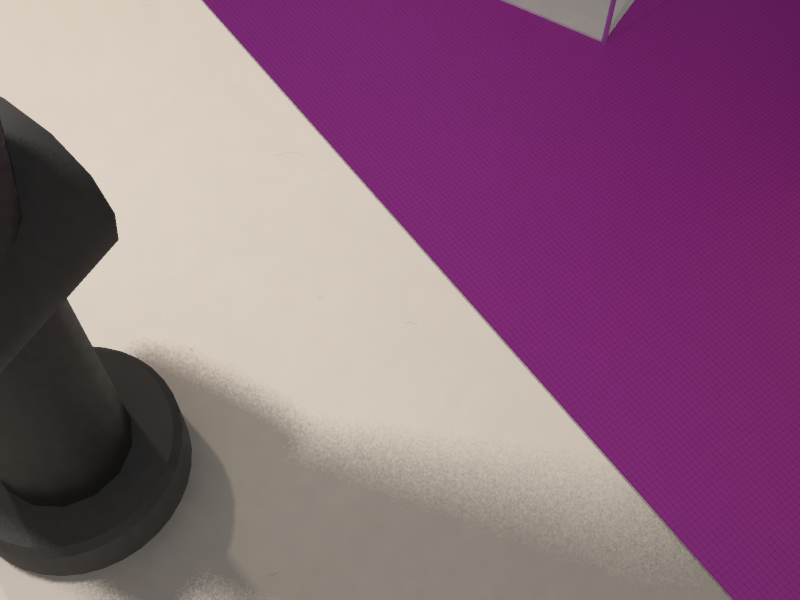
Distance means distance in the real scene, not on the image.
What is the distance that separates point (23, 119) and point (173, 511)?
0.792 ft

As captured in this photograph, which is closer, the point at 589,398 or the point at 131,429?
the point at 131,429

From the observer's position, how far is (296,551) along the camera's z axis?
19.87 inches

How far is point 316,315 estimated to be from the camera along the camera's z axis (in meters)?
0.582

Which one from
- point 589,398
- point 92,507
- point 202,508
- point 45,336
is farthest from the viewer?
point 589,398

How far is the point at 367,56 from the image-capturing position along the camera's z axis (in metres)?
2.040

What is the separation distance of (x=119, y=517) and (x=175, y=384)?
99mm

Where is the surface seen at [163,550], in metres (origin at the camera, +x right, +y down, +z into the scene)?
(-0.123, 0.130, 0.505)

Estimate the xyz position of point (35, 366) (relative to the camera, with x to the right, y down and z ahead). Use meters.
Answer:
(-0.145, 0.026, 0.388)

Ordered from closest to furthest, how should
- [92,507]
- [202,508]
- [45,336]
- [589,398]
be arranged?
[45,336] < [92,507] < [202,508] < [589,398]

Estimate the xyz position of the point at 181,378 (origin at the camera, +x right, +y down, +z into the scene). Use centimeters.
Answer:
(-12.5, 4.5, 55.9)

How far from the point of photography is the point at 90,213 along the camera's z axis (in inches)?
14.22

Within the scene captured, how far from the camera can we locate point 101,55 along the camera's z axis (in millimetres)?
701

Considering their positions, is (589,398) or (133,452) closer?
(133,452)

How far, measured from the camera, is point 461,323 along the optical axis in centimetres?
57.9

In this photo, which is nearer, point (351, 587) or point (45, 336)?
point (45, 336)

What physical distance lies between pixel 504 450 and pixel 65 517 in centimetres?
23.0

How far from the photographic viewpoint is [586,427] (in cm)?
158.1

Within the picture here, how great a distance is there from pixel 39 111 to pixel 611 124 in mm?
1447

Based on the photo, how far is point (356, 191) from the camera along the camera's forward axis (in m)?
0.633

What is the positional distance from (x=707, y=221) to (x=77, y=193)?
161.1 centimetres

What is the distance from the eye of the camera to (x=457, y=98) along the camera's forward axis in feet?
6.480

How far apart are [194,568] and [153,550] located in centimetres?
2.4
